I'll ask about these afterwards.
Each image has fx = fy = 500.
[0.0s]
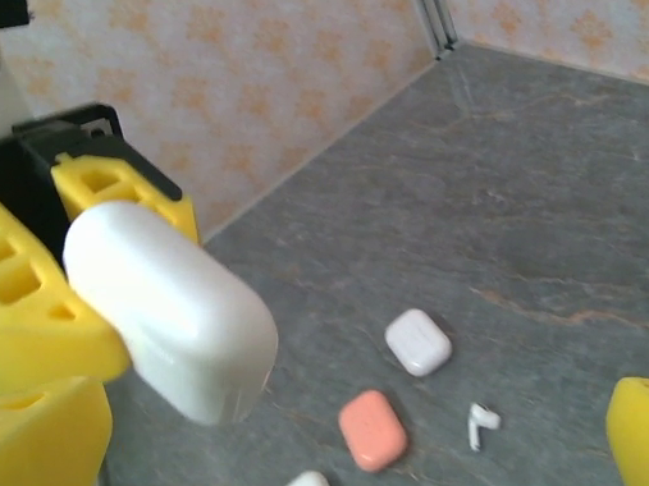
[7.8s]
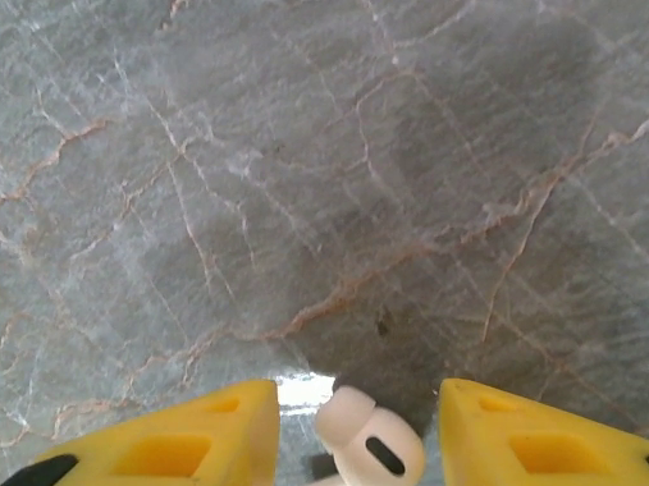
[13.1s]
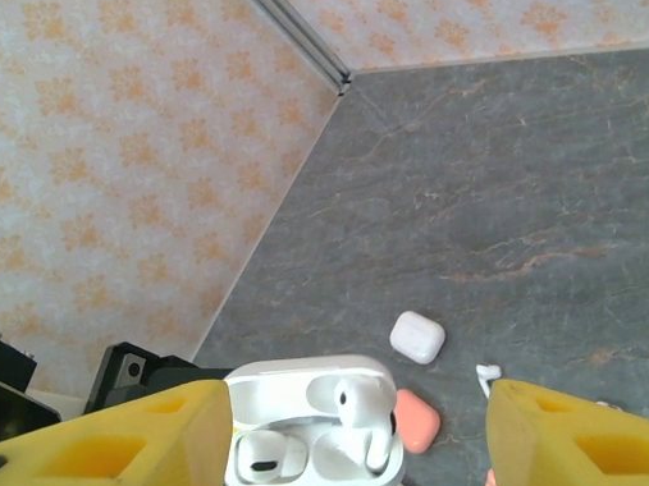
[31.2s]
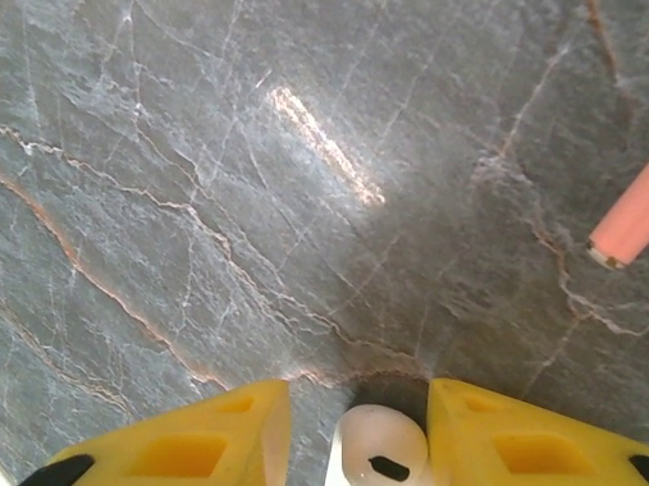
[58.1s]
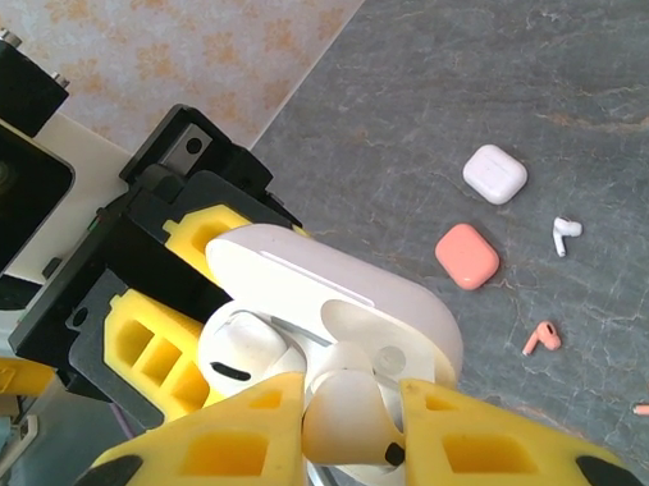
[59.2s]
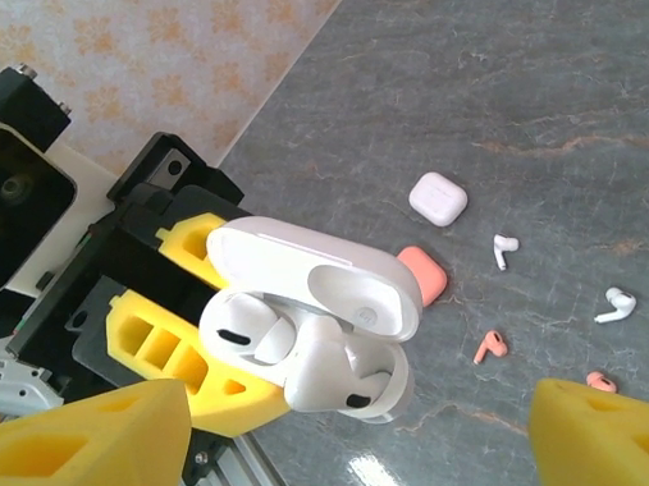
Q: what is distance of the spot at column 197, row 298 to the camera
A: 19.5 cm from the camera.
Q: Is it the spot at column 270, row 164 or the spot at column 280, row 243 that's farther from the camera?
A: The spot at column 270, row 164 is the more distant one.
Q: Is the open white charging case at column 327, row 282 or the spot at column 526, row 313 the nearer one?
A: The open white charging case at column 327, row 282 sits closer.
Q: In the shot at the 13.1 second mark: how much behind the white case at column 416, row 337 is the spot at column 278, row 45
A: The gap is 35.7 cm.
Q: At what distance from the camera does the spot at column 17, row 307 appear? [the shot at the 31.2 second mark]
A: Around 15.0 cm.
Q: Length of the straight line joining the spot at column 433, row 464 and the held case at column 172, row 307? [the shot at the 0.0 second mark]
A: Best guess: 32.9 cm.
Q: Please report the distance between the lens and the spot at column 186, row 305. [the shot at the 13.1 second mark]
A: It's 86.3 cm away.
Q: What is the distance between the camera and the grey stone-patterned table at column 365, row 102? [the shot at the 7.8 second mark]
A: Somewhere near 8.5 cm.
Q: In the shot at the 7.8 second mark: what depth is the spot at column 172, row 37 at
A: Approximately 9.3 cm.
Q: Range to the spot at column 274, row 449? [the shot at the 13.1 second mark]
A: 16.4 cm, roughly.
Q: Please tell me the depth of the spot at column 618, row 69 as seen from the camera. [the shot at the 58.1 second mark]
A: Somewhere near 42.3 cm.
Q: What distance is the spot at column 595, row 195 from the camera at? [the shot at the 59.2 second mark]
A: Its depth is about 42.1 cm.
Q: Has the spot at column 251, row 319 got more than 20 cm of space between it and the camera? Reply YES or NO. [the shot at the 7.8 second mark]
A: NO
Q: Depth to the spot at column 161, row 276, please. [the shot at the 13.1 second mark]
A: Somewhere near 82.7 cm.
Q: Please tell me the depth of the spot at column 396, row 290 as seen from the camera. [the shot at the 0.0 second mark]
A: That's 50.4 cm.
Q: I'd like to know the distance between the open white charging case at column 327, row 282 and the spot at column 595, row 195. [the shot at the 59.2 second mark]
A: Close to 37.9 cm.
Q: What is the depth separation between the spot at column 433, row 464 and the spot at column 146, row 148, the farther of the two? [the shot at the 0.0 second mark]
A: About 33.3 cm.
